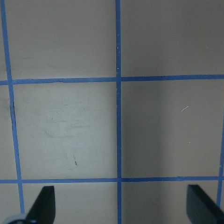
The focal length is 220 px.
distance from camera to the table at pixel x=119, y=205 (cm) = 53.0
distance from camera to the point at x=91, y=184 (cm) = 51.9
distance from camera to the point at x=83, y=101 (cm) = 48.2
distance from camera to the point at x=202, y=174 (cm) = 52.0
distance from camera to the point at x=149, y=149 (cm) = 50.6
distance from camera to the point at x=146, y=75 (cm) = 47.6
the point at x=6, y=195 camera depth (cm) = 51.9
